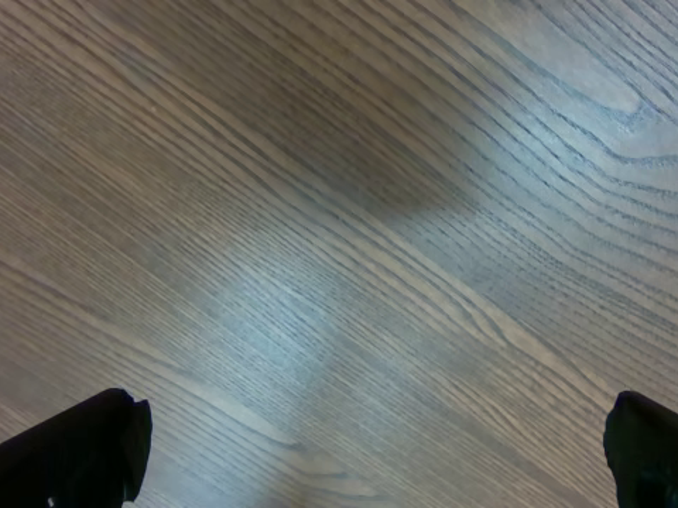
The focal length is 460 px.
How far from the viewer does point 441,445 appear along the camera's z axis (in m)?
0.298

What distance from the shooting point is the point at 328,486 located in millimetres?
329

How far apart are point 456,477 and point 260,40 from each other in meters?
0.294

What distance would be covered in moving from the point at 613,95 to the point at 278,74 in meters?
0.161

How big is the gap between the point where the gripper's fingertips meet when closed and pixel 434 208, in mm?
166

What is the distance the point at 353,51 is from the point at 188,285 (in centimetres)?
16.7

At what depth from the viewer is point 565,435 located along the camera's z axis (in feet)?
0.916

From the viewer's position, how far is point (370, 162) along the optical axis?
24.0cm

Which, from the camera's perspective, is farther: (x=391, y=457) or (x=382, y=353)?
(x=391, y=457)

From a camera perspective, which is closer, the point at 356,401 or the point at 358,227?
the point at 358,227

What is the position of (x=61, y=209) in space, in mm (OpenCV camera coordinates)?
(-167, -27, 282)

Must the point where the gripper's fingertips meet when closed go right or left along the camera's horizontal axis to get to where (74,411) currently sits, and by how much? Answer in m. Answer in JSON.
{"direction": "left", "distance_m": 0.052}

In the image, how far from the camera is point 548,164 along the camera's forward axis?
22.4cm

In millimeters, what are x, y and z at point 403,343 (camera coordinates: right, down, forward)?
(39, 54, 275)

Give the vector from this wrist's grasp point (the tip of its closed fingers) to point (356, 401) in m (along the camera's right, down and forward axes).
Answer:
(0.008, 0.062, 0.202)

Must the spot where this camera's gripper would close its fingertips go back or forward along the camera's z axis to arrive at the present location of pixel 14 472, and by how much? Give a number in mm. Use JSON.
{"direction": "back", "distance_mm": 25}

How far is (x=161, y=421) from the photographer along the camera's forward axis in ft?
1.093

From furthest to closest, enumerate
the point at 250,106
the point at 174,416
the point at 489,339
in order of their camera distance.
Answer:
the point at 174,416 > the point at 489,339 > the point at 250,106

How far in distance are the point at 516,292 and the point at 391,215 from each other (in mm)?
82

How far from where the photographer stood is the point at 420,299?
263mm

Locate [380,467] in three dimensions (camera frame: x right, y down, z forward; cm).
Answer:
(2.9, 14.8, 31.4)

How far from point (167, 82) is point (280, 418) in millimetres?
219

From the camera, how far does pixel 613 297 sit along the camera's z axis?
0.242 m

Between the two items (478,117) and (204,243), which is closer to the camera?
(478,117)

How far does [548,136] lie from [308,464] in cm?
26.3

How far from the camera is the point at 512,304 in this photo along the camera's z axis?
0.834 ft

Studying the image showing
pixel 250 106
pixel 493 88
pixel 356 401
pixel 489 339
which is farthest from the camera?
pixel 356 401
